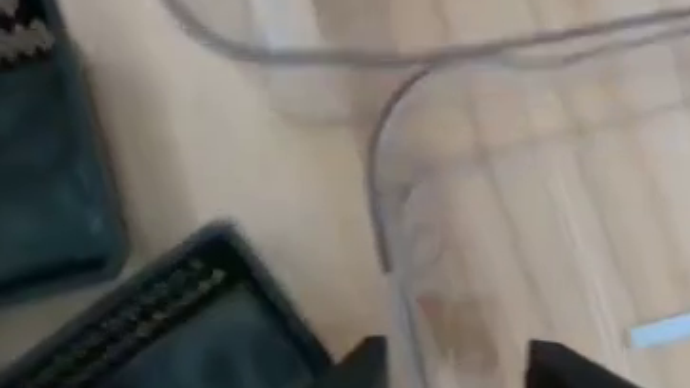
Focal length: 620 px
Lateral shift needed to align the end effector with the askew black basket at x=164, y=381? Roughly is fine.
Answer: 11 cm left
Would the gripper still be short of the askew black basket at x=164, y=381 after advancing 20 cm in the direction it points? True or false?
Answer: false
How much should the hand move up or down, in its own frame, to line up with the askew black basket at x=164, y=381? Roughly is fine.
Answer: 8 cm down
